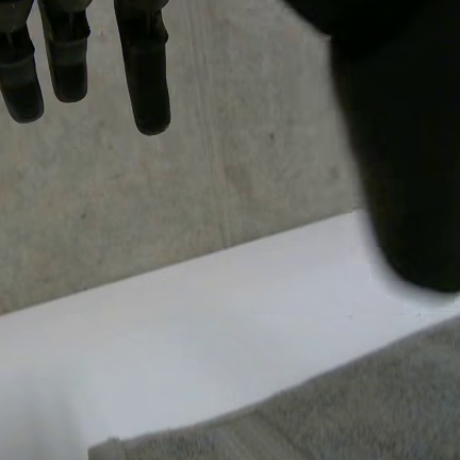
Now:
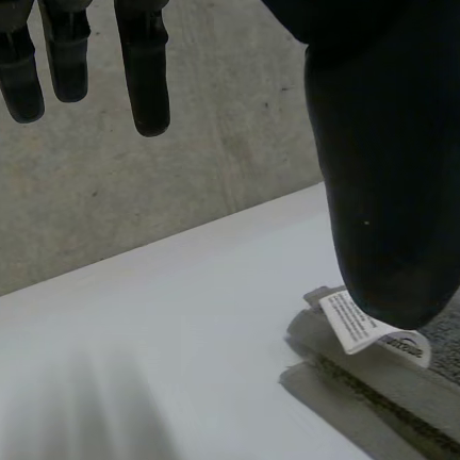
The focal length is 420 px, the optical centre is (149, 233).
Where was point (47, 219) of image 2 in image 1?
[27, 241]
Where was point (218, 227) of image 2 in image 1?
[215, 263]
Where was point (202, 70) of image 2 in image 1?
[211, 93]
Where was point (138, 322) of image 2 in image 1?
[148, 384]
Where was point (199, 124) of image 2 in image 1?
[203, 149]
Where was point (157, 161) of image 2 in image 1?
[154, 185]
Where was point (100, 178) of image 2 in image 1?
[92, 199]
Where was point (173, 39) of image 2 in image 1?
[183, 56]
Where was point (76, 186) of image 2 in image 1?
[63, 206]
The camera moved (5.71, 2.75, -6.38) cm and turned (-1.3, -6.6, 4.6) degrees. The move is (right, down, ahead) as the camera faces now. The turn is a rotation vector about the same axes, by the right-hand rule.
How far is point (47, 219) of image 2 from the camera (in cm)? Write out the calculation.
In image 1: (27, 241)
Lens distortion: small
Without the rotation = (27, 241) rotated by (1.3, 6.6, -4.6) degrees = (79, 239)
Parallax in x = 79 - 47 = 32 px
Pixels from centre = 79 - 149 = -70 px
Depth = (focal length × move right - pixels from centre × move ahead) / parallax = (420 × 5.71 - (-70) × (-6.38)) / 32 = (2398.2 - 446.6) / 32 = 1951.6 / 32 = 61.0 cm
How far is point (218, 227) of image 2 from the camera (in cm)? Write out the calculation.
In image 1: (215, 263)
Lens distortion: small
Without the rotation = (215, 263) rotated by (1.3, 6.6, -4.6) degrees = (267, 247)
Parallax in x = 267 - 218 = 49 px
Pixels from centre = 267 - 149 = 118 px
Depth = (focal length × move right - pixels from centre × move ahead) / parallax = (420 × 5.71 - 118 × (-6.38)) / 49 = (2398.2 - (-752.84)) / 49 = 3151.04 / 49 = 64.3 cm
